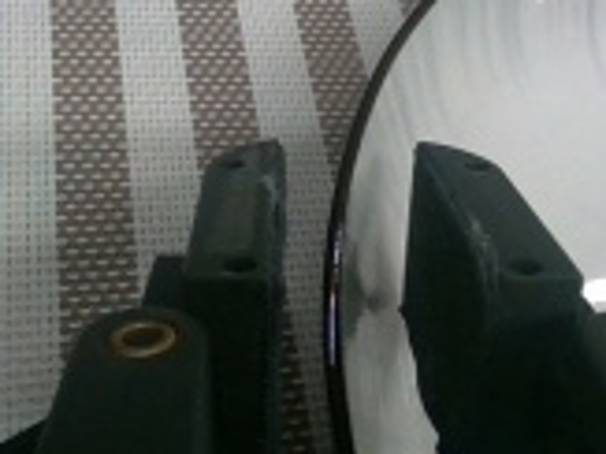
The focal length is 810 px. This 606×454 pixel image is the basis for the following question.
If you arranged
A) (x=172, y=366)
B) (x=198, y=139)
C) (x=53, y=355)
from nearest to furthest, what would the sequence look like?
(x=172, y=366), (x=53, y=355), (x=198, y=139)

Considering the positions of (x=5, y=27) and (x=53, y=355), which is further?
(x=5, y=27)

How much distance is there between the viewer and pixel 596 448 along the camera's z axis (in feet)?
0.218

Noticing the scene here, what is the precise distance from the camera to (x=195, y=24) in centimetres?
14.7

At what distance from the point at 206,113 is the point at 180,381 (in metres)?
0.078

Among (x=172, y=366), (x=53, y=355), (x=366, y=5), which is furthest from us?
(x=366, y=5)

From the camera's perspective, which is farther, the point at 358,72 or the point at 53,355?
the point at 358,72

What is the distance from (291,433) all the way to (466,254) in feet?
0.111

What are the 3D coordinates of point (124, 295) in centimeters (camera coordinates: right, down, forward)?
(-2.7, 1.0, 12.0)

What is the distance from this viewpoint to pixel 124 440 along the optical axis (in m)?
0.061

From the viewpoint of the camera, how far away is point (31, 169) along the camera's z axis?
0.412 ft

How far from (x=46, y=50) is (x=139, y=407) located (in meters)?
0.090

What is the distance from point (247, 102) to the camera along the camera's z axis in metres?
0.142

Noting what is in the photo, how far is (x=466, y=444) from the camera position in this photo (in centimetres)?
8.1

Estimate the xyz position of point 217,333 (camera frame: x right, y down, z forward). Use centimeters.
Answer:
(-0.8, 1.0, 7.8)

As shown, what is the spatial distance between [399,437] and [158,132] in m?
0.066

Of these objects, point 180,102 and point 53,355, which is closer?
point 53,355

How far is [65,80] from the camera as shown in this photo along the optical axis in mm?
135

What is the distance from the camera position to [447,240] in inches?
3.45

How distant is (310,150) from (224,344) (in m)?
0.068

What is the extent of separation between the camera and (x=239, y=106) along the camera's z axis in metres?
0.141

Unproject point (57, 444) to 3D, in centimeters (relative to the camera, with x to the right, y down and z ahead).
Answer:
(-1.9, 1.6, 6.1)
